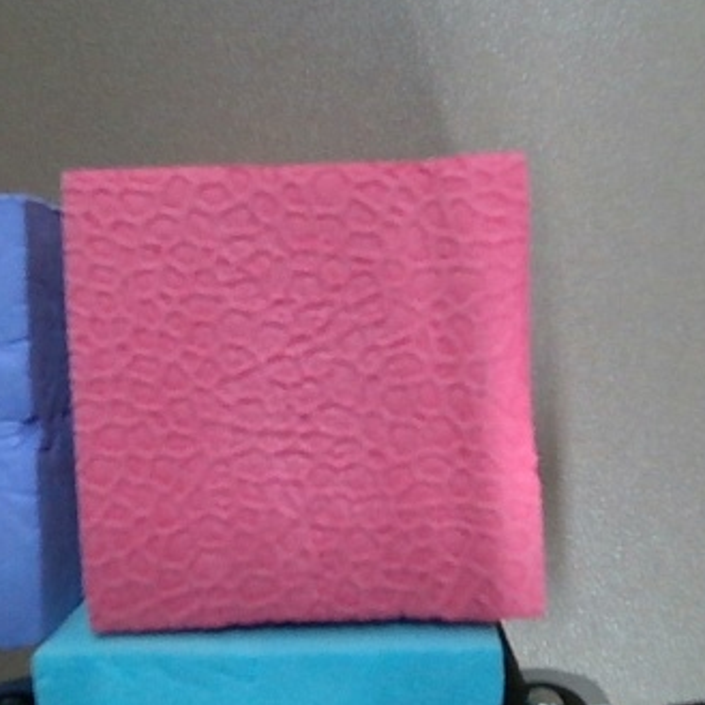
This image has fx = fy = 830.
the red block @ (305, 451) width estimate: 0.060m
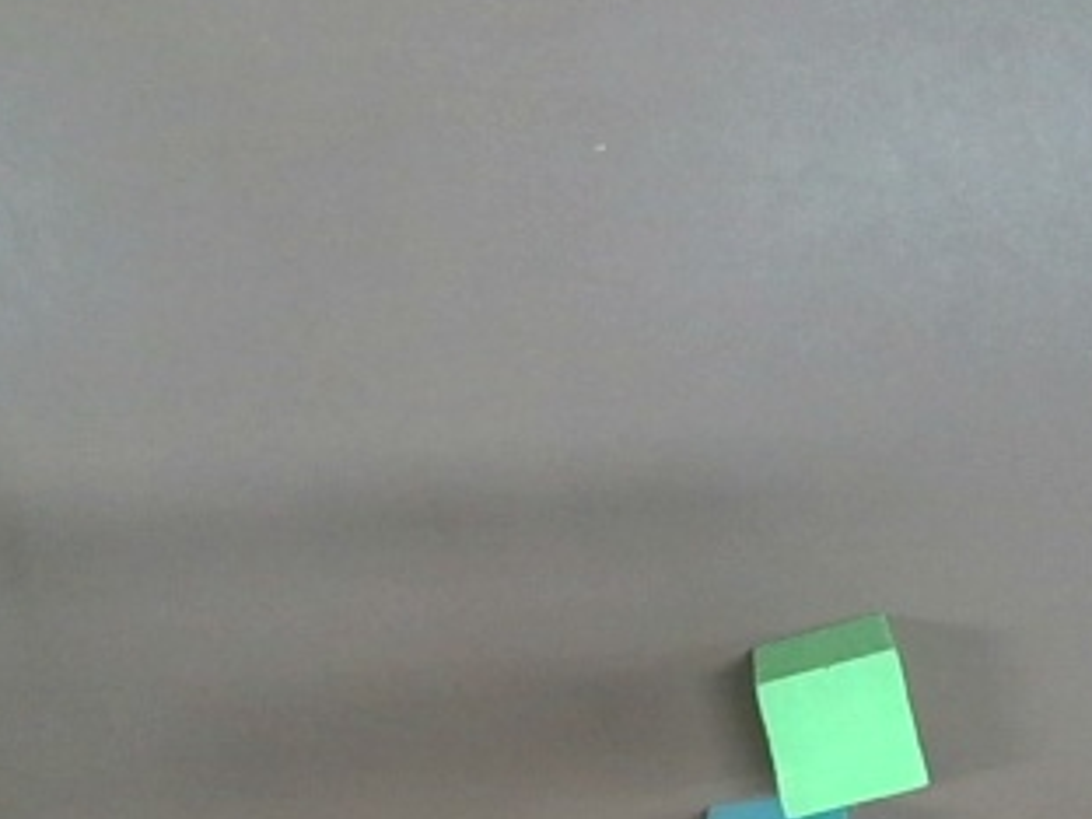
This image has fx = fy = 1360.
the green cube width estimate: 0.057m
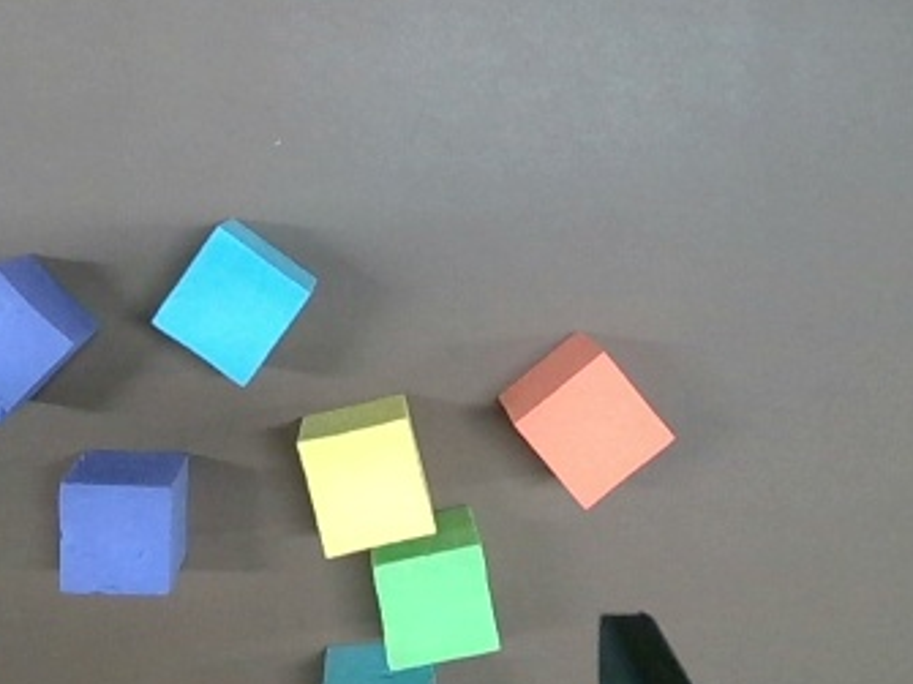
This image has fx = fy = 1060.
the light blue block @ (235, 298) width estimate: 0.057m
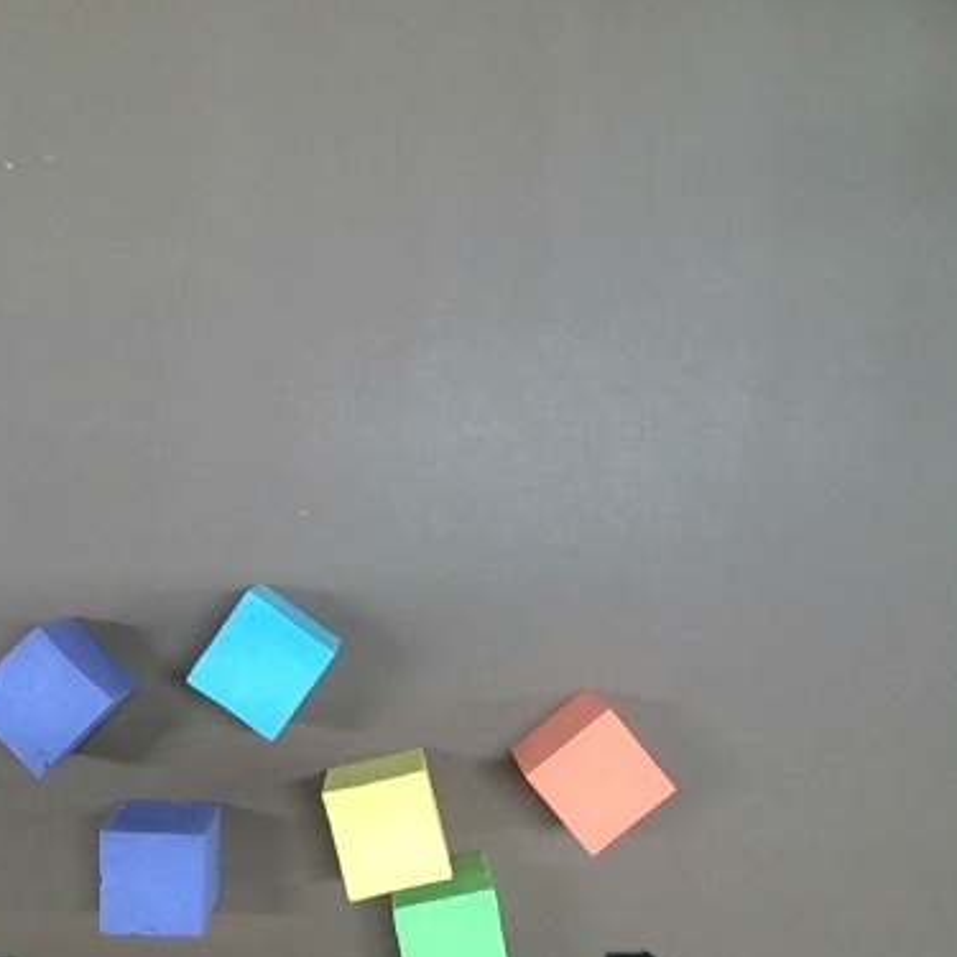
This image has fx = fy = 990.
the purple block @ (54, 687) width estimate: 0.073m
